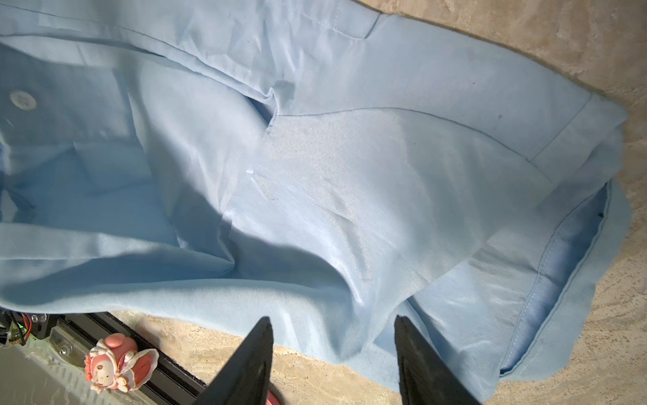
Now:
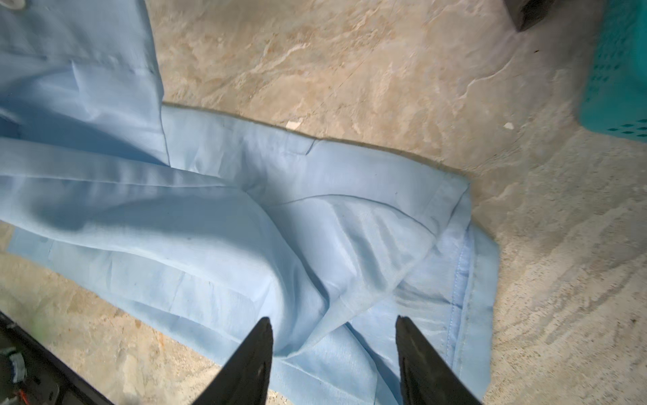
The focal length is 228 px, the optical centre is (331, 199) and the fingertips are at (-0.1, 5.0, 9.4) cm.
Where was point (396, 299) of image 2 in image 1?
[469, 260]
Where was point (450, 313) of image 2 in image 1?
[534, 284]
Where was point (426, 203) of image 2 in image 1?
[552, 136]
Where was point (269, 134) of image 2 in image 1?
out of view
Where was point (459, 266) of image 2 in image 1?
[563, 228]
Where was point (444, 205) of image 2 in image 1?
[581, 141]
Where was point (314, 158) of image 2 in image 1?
[378, 46]
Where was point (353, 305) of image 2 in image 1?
[426, 269]
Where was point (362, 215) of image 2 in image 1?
[443, 145]
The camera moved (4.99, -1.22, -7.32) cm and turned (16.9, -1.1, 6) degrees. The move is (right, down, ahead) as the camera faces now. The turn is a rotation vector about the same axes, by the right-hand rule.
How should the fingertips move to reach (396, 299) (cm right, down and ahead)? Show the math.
Same point in image 1: (469, 260)
Lens distortion: small
Corrected for the turn = (469, 260) rotated by (-16.9, 1.1, -6) degrees = (503, 324)
Parallax in x = 503 − 396 = 107 px
Pixels from centre = 503 − 331 = 172 px
Depth = (focal length × move right − pixels from centre × move ahead) / parallax = (228 × 4.99 − 172 × (-7.32)) / 107 = (1137.72 − (-1259.04)) / 107 = 2396.76 / 107 = 22.4 cm
Right of the camera ≈ 6.3 cm
Down from the camera ≈ 9.2 cm
From the fingertips = (right, down, depth) − fingertips = (6.3, 9.2, 22.4) − (-0.1, 5.0, 9.4) = (6.4, 4.2, 13.0) cm
If I closed now, would that point be between the fingertips? no
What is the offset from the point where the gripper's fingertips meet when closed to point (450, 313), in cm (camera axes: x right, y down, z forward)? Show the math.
Same point in image 1: (534, 284)
Lens distortion: small
Corrected for the turn = (534, 284) rotated by (-16.9, 1.1, -6) degrees = (589, 347)
Parallax in x = 589 − 450 = 139 px
Pixels from centre = 589 − 331 = 258 px
Depth = (focal length × move right − pixels from centre × move ahead) / parallax = (228 × 4.99 − 258 × (-7.32)) / 139 = (1137.72 − (-1888.56)) / 139 = 3026.28 / 139 = 21.8 cm
Right of the camera ≈ 11.3 cm
Down from the camera ≈ 10.3 cm
From the fingertips = (right, down, depth) − fingertips = (11.3, 10.3, 21.8) − (-0.1, 5.0, 9.4) = (11.4, 5.3, 12.4) cm
If I closed now, would that point be between the fingertips? no
